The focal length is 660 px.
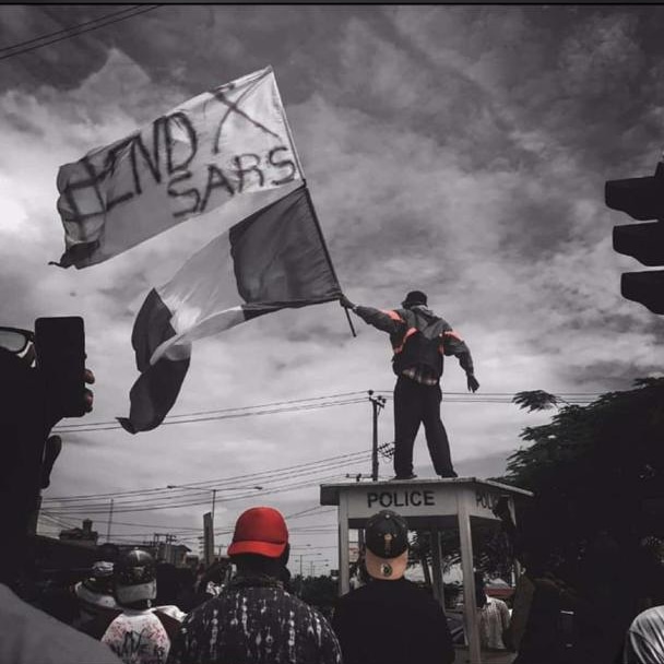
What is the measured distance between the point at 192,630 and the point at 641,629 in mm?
1628

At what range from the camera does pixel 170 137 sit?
765cm

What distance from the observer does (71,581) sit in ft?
32.4

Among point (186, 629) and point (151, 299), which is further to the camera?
point (151, 299)

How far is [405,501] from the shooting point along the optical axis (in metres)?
7.32

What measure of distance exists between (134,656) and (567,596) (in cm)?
356

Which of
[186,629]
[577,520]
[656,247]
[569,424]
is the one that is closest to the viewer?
[186,629]

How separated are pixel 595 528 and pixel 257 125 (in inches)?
572

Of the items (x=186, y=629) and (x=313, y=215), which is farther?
(x=313, y=215)

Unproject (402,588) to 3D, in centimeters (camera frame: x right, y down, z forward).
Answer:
(39, 140, 363)

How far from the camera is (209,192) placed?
24.3 ft

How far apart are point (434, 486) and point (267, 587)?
4.86 metres

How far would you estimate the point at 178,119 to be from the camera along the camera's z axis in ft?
25.3

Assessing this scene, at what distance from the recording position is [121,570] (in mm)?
4480

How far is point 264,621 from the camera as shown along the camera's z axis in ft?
8.28

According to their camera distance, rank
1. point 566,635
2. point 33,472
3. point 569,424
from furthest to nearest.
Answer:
1. point 569,424
2. point 566,635
3. point 33,472

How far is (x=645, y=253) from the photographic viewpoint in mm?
3971

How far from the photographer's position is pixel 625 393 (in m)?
20.7

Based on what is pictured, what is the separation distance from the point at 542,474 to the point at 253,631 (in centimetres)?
2065

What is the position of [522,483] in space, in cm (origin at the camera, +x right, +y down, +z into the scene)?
(640, 508, 2227)

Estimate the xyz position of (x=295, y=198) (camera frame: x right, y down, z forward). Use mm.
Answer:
(-428, -1566, 7758)

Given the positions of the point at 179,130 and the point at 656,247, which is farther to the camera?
the point at 179,130

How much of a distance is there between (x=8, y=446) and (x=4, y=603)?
0.86 feet
